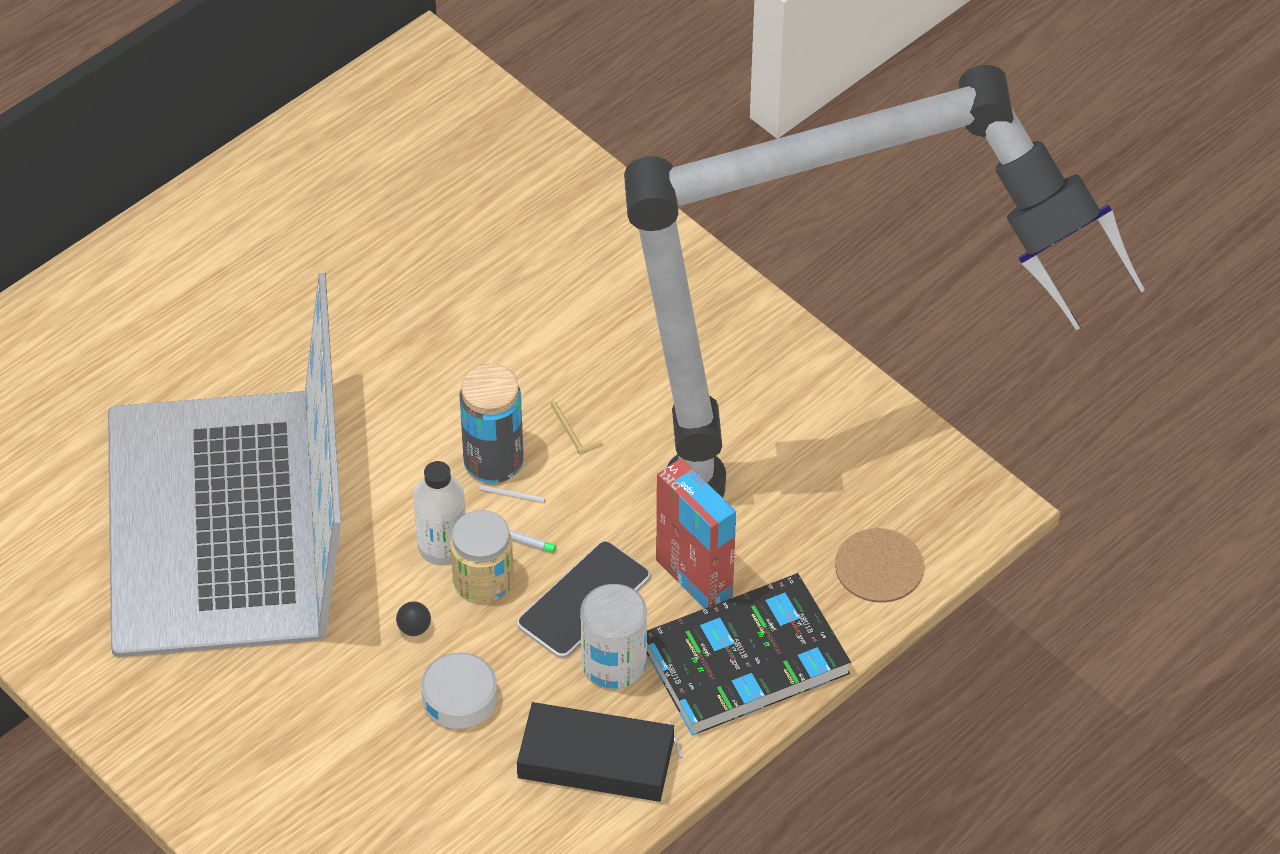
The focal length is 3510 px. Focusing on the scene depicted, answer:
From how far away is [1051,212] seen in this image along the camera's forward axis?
3877mm

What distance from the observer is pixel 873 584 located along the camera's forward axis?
406.3 centimetres

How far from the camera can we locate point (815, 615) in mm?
4012

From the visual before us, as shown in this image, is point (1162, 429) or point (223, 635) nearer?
point (223, 635)

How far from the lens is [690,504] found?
154.59 inches

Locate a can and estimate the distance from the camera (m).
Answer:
[614,636], 3.894 m

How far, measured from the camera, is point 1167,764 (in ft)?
16.159

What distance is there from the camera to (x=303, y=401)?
4214 millimetres

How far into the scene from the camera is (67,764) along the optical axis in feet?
16.146

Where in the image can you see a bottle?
(437, 512)

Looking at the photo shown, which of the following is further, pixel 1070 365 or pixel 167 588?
pixel 1070 365

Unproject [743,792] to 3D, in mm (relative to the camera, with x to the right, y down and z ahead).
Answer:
(144, 510, 4896)

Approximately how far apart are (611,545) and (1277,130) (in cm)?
198.6

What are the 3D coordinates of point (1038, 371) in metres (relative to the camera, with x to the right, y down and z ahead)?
(0.607, -0.085, 5.352)

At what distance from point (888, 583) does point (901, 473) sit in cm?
16.3

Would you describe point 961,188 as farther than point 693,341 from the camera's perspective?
Yes

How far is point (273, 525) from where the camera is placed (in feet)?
13.459

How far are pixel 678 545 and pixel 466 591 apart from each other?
0.250m

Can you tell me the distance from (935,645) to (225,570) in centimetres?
134.5
